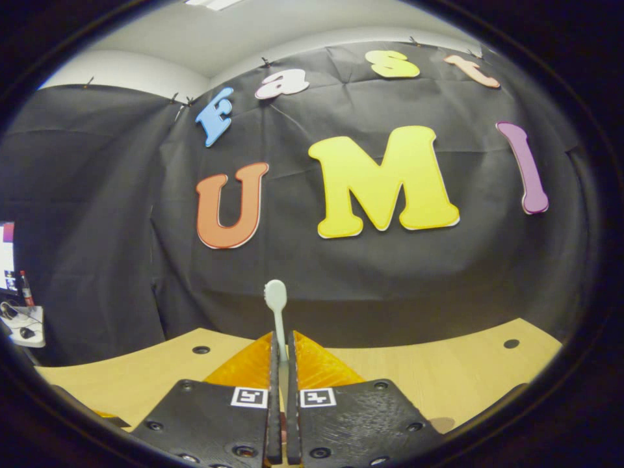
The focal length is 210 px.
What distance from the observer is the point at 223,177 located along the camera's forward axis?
0.654 m

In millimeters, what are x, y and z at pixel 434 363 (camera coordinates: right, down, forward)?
(295, 324, 322)

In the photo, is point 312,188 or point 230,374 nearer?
point 230,374

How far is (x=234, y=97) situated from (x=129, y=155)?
2.025 feet

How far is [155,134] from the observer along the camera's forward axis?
779 millimetres

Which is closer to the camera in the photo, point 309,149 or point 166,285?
point 309,149

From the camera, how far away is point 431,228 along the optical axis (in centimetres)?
42.1

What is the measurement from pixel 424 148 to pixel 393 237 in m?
0.284

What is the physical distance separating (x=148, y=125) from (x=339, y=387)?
1.370 m

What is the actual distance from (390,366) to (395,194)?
453mm

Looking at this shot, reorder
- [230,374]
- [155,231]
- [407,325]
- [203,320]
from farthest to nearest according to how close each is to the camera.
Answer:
[155,231] → [203,320] → [407,325] → [230,374]

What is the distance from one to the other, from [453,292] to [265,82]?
114.3 cm

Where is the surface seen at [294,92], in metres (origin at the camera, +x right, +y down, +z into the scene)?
(-0.048, -0.629, 0.637)

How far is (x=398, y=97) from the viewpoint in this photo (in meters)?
0.498

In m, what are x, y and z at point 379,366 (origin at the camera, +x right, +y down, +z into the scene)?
(0.166, 0.336, 0.364)

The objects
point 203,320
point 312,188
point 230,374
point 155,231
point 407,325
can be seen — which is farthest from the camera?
point 155,231

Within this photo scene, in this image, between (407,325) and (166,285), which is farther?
(166,285)

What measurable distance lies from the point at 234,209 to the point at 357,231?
379 millimetres

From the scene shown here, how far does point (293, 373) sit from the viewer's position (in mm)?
82

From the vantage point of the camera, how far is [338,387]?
6.5 centimetres

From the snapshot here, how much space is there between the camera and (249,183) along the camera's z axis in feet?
2.019

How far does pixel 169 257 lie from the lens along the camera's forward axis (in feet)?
2.173

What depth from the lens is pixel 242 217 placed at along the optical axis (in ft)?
1.970
